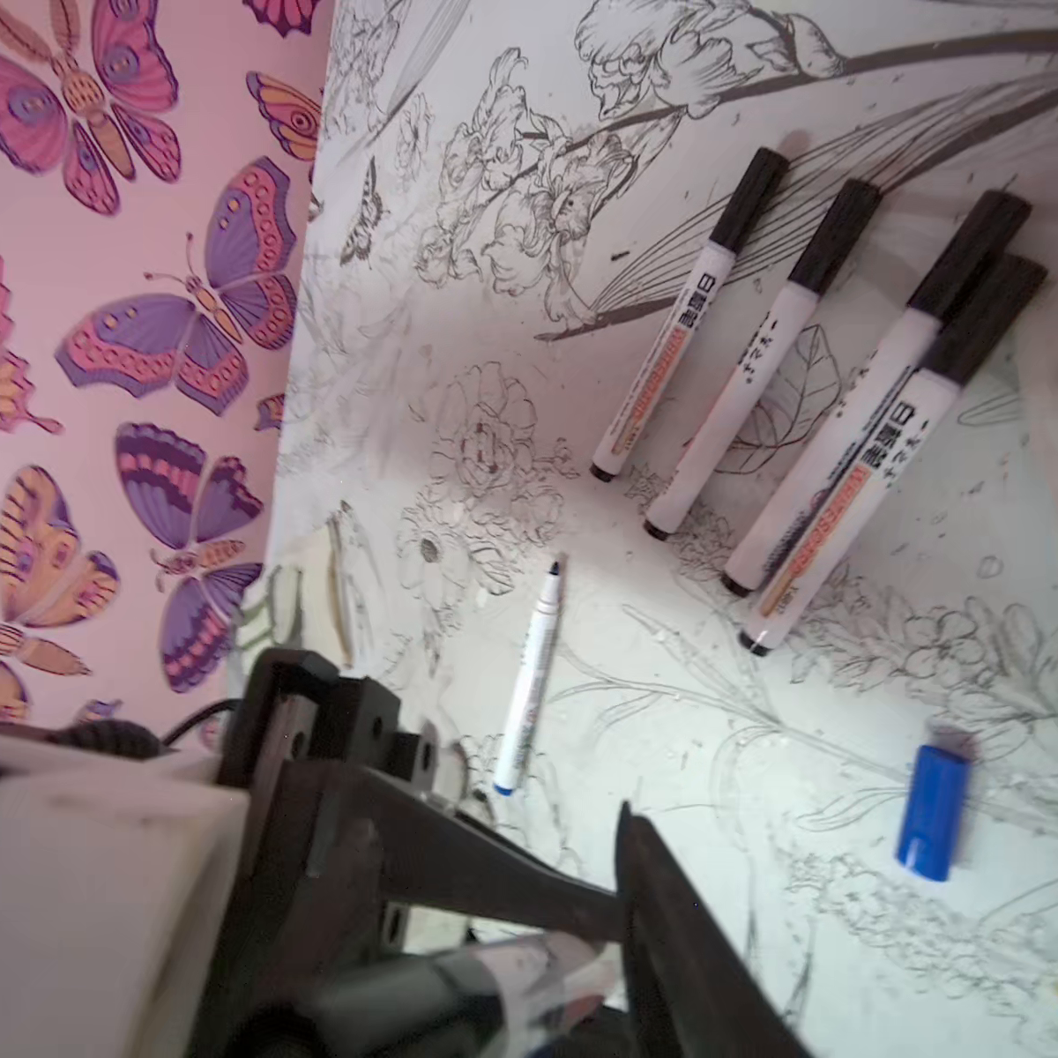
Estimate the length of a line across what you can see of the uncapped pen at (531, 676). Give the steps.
True span ≈ 12.7 cm
Edge pixels: (504, 794), (559, 559)
Apparent span = √((559 − 504)² + (794 − 559)²) = 241 px
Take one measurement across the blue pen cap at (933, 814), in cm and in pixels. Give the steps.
True span ≈ 3.5 cm
Edge pixels: (921, 874), (946, 751)
Apparent span = √((946 − 921)² + (874 − 751)²) = 126 px
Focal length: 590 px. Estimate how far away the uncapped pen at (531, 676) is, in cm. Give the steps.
Depth = focal length × true span ÷ apparent span = 590 × 12.7 ÷ 241 = 31.1 cm
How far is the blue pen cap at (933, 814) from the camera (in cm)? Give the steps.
Depth = focal length × true span ÷ apparent span = 590 × 3.5 ÷ 126 = 16.4 cm
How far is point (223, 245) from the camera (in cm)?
63.7
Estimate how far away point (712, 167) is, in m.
0.251
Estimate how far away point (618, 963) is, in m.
0.117
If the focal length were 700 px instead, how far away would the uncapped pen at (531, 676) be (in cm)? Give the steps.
Depth = focal length × true span ÷ apparent span = 700 × 12.7 ÷ 241 = 36.9 cm
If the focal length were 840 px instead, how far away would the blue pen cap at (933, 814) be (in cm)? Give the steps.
Depth = focal length × true span ÷ apparent span = 840 × 3.5 ÷ 126 = 23.3 cm
